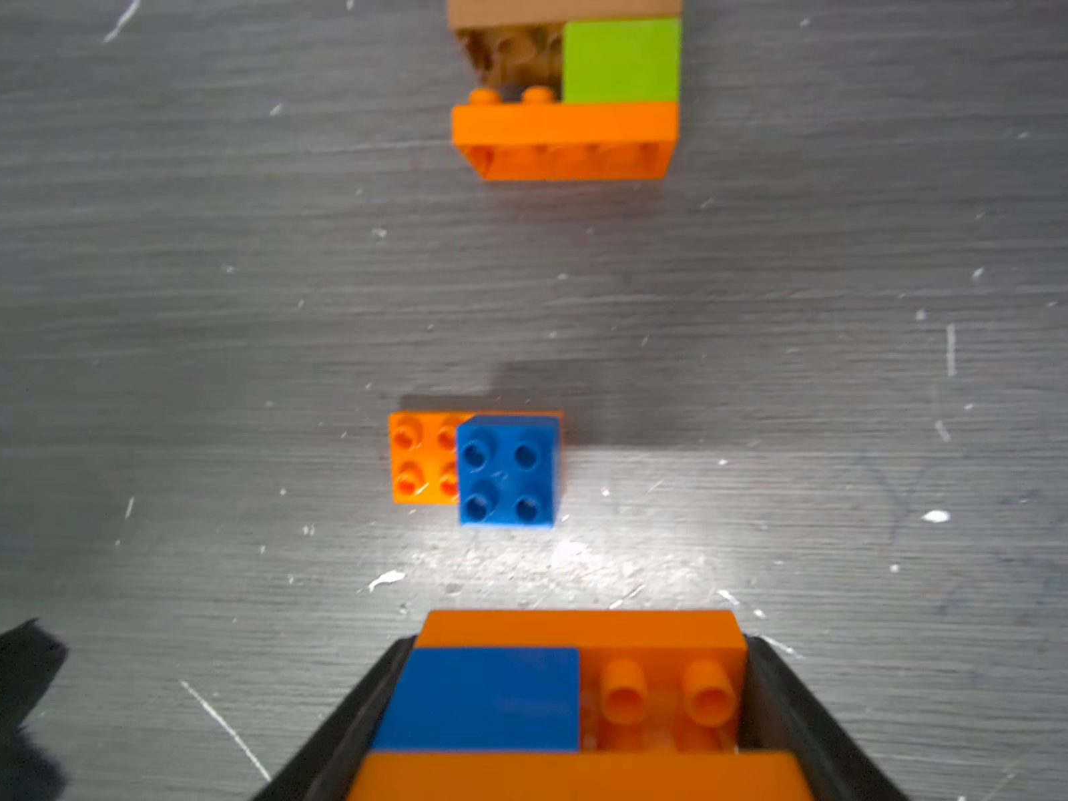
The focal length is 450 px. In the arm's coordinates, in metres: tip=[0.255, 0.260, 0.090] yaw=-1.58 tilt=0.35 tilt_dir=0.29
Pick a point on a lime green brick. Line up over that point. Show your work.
Lime green brick: pixel (621, 59)
Going straight down, the gripper lands at: (593, 658)
Offset right in the image ≈ 0.002 m
Offset up in the image ≈ 0.132 m
Image right, in the arm's axes = (cos(yaw), sin(yaw)) = (cos(-1.58), sin(-1.58)) = (-0.009, -1.000)
Image up, in the arm's axes = (-sin(yaw), cos(yaw)) = (1.000, -0.009)
Move = offset right * image right + offset up * image up = 0.002 * (-0.009, -1.000) + 0.132 * (1.000, -0.009) = (0.132, -0.003) m
Target = tip + move = (0.255, 0.260) + (0.132, -0.003) = (0.387, 0.257) m
Length of the move = sqrt(0.132^2 + (-0.003)^2) = 0.132 m
Lined up before moving (within 0.02 m)? 0.132 >= 0.02, so no
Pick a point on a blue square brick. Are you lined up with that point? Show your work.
Blue square brick: pixel (506, 460)
Going straight down, the gripper lands at: (593, 658)
Offset right in the image ≈ -0.033 m
Offset up in the image ≈ 0.028 m
Image right, in the arm's axes = (cos(yaw), sin(yaw)) = (cos(-1.58), sin(-1.58)) = (-0.009, -1.000)
Image up, in the arm's axes = (-sin(yaw), cos(yaw)) = (1.000, -0.009)
Move = offset right * image right + offset up * image up = -0.033 * (-0.009, -1.000) + 0.028 * (1.000, -0.009) = (0.028, 0.033) m
Target = tip + move = (0.255, 0.260) + (0.028, 0.033) = (0.283, 0.293) m
Length of the move = sqrt(0.028^2 + 0.033^2) = 0.043 m
Lined up (within 0.02 m)? 0.043 >= 0.02, so no
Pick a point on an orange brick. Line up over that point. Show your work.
Orange brick: pixel (759, 774)
Going straight down, the gripper lands at: (593, 658)
Offset right in the image ≈ 0.026 m
Offset up in the image ≈ 0.008 m, after correcting for the viewing angle (in raw pixels, the point is below the landing spot)
Image right, in the arm's axes = (cos(yaw), sin(yaw)) = (cos(-1.58), sin(-1.58)) = (-0.009, -1.000)
Image up, in the arm's axes = (-sin(yaw), cos(yaw)) = (1.000, -0.009)
Move = offset right * image right + offset up * image up = 0.026 * (-0.009, -1.000) + 0.008 * (1.000, -0.009) = (0.008, -0.026) m
Target = tip + move = (0.255, 0.260) + (0.008, -0.026) = (0.263, 0.234) m
Length of the move = sqrt(0.008^2 + (-0.026)^2) = 0.027 m
Lined up before moving (within 0.02 m)? 0.027 >= 0.02, so no
